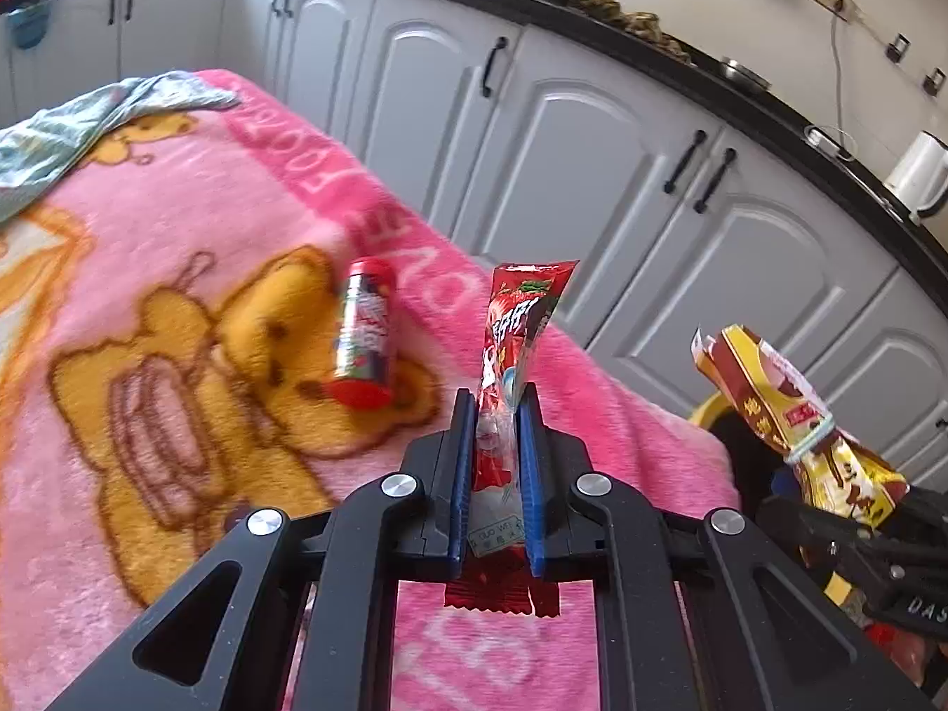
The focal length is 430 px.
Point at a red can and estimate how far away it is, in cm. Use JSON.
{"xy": [363, 340], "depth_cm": 21.3}
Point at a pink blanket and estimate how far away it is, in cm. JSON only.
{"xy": [140, 248], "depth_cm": 22.7}
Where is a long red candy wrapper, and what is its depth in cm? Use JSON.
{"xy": [516, 347], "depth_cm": 11.7}
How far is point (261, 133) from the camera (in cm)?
36.6
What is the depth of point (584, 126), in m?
0.712
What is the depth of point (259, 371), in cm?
20.2
